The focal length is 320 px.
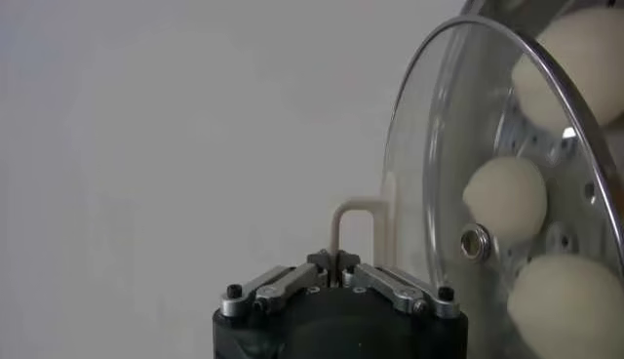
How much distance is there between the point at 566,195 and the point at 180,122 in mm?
561

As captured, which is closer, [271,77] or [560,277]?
[560,277]

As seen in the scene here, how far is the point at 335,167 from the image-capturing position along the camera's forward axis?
22.84 inches

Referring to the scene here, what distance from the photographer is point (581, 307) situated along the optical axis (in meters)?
0.18

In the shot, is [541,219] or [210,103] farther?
[210,103]

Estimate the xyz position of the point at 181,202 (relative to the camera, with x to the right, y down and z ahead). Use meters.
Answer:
(-0.239, 0.039, 0.581)

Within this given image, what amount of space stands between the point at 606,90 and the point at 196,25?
59.5cm

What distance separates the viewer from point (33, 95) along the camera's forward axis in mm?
579

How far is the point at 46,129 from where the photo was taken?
1.910 ft

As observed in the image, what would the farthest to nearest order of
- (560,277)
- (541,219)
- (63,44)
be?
1. (63,44)
2. (541,219)
3. (560,277)

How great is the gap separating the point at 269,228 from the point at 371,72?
0.34m

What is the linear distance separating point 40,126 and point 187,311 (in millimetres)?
434

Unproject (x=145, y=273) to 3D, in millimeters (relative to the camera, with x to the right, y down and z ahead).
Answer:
(-308, 170, 584)

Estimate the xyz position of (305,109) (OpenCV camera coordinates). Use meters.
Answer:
(-0.014, -0.128, 0.579)

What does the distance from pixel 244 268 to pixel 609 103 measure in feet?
1.77

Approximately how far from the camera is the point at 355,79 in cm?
58.1

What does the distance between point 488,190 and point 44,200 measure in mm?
730

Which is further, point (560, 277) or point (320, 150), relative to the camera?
point (320, 150)

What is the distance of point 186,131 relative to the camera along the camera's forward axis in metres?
0.58

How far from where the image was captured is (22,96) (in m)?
0.58

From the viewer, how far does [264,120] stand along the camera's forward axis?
578mm

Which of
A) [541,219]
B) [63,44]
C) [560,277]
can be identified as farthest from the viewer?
[63,44]

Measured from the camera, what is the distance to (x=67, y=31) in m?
0.57
